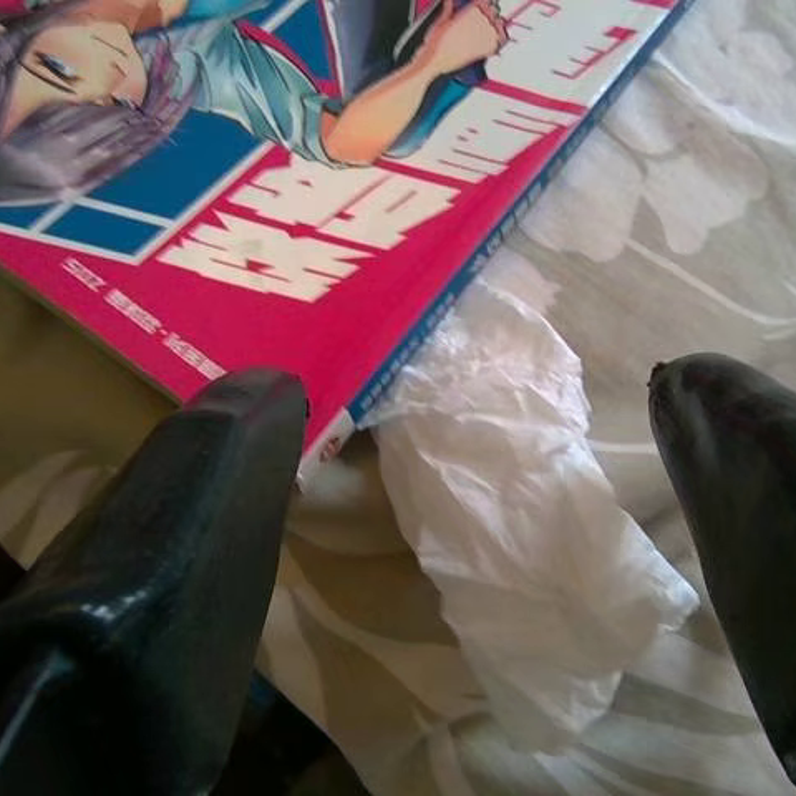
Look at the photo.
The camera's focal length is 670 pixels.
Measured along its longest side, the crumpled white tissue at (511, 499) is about 7.6 centimeters.
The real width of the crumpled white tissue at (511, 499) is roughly 3.7 centimeters.
